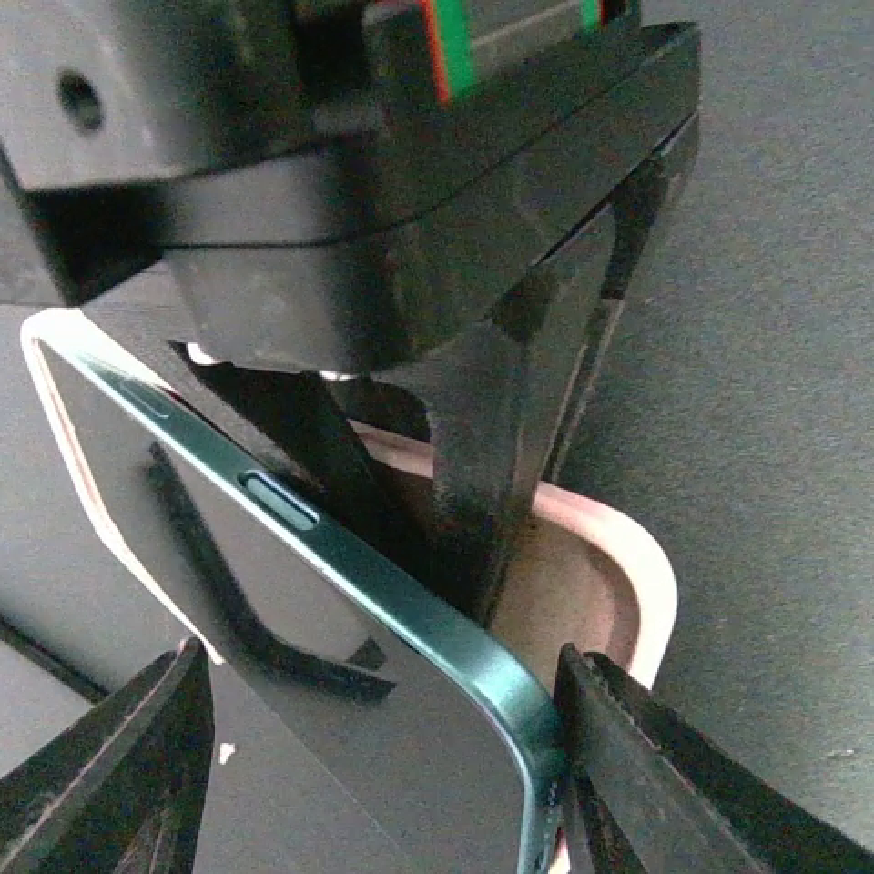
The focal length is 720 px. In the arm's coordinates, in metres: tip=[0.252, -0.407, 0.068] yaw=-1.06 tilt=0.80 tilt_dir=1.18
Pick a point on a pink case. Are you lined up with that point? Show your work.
Pink case: at (623, 583)
Where the gripper would land if it went straight down: (381, 689)
Error right in the picture: about 0.028 m
Error up in the picture: about 0.014 m
Picture right, in the arm's axes = (cos(yaw), sin(yaw)) = (cos(-1.06), sin(-1.06)) = (0.489, -0.872)
Picture up, in the arm's axes = (-sin(yaw), cos(yaw)) = (0.872, 0.489)
Move = error right * picture right + error up * picture up = 0.028 * (0.489, -0.872) + 0.014 * (0.872, 0.489) = (0.026, -0.018) m
Target = tip + move = (0.252, -0.407) + (0.026, -0.018) = (0.278, -0.425) m
Length of the move = sqrt(0.026^2 + (-0.018)^2) = 0.032 m
Lined up (within 0.02 m)? 0.032 >= 0.02, so no
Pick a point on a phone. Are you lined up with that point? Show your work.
Phone: at (337, 619)
Where the gripper would land if it went straight down: (381, 689)
Error right in the picture: about -0.004 m
Error up in the picture: about 0.009 m
Picture right, in the arm's axes = (cos(yaw), sin(yaw)) = (cos(-1.06), sin(-1.06)) = (0.489, -0.872)
Picture up, in the arm's axes = (-sin(yaw), cos(yaw)) = (0.872, 0.489)
Move = error right * picture right + error up * picture up = -0.004 * (0.489, -0.872) + 0.009 * (0.872, 0.489) = (0.006, 0.008) m
Target = tip + move = (0.252, -0.407) + (0.006, 0.008) = (0.258, -0.399) m
Length of the move = sqrt(0.006^2 + 0.008^2) = 0.010 m
Lined up (within 0.02 m)? 0.010 < 0.02, so yes
